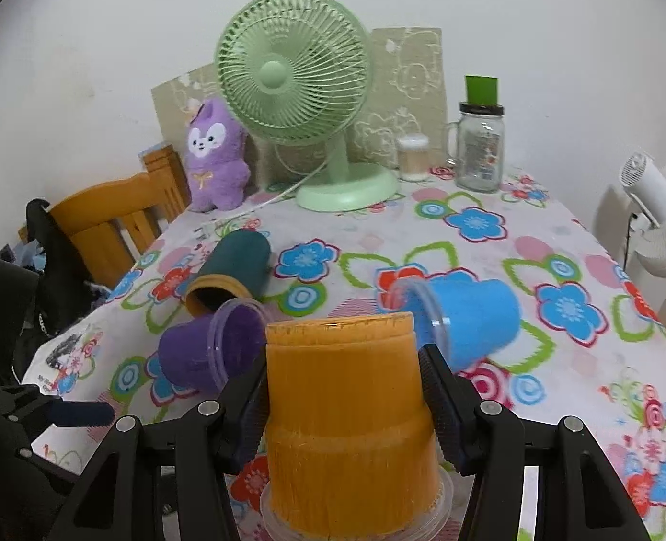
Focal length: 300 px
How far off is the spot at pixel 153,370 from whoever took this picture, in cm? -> 24.1 cm.
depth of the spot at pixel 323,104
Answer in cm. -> 30.8 cm.
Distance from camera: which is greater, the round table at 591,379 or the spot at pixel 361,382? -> The round table at 591,379.
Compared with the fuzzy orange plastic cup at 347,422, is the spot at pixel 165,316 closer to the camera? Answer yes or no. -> No.
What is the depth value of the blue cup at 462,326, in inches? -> 6.2 in.
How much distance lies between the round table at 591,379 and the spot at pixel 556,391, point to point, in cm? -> 3.8 cm.
